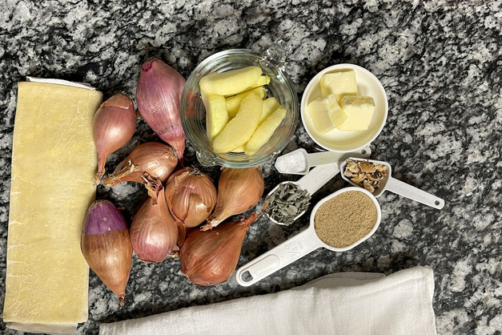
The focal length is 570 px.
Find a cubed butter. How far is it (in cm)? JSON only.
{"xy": [326, 114], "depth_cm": 54.1}
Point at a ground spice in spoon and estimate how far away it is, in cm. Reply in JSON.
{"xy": [345, 219], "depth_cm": 57.2}
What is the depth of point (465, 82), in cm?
58.8
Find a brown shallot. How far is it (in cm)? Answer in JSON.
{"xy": [107, 246], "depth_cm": 55.0}
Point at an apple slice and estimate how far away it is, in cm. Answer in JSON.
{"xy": [230, 81], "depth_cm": 50.0}
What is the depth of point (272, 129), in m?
0.51
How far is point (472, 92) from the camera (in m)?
0.59
